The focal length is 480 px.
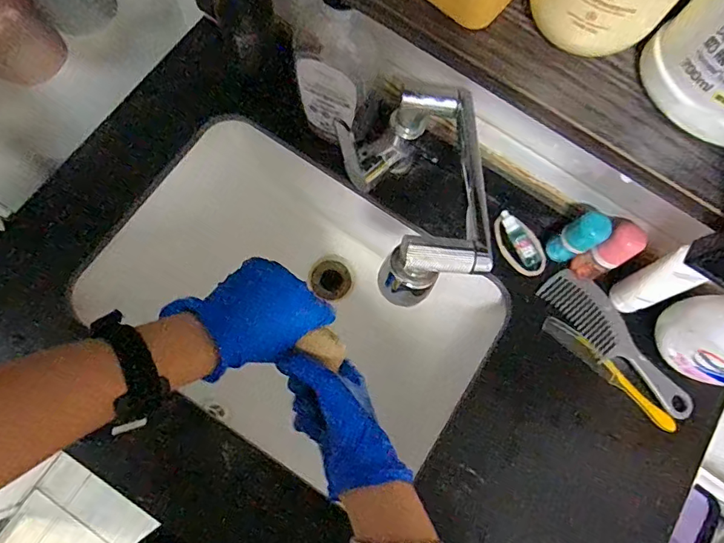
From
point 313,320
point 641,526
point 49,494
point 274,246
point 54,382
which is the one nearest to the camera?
point 54,382

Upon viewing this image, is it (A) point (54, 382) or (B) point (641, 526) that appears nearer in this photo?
(A) point (54, 382)

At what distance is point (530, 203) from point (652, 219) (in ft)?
0.408

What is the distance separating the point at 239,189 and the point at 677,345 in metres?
0.562

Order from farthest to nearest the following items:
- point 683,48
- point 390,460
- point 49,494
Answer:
point 49,494 > point 390,460 > point 683,48

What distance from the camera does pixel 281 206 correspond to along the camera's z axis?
0.680 m

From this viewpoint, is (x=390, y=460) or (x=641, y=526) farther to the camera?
(x=641, y=526)

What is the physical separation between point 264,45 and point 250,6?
0.135 feet

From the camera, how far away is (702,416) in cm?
52.9

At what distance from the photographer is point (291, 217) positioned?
68.8 centimetres

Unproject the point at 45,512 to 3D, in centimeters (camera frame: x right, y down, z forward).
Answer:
(-77.0, 58.6, 116.0)

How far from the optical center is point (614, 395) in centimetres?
54.8

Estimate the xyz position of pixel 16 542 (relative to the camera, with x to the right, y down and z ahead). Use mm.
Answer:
(-824, 645, 1136)

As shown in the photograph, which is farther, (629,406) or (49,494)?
(49,494)

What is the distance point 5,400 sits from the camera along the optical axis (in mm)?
278

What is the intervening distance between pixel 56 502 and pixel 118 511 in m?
0.148

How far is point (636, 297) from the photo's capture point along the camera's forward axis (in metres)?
0.523

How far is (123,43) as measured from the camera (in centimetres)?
61.5

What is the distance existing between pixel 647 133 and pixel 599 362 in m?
0.342

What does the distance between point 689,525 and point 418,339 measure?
0.862m

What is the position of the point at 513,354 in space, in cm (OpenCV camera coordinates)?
(17.6, 9.6, 55.6)

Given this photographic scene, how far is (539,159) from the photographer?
53.4 cm

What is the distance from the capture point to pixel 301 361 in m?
0.400
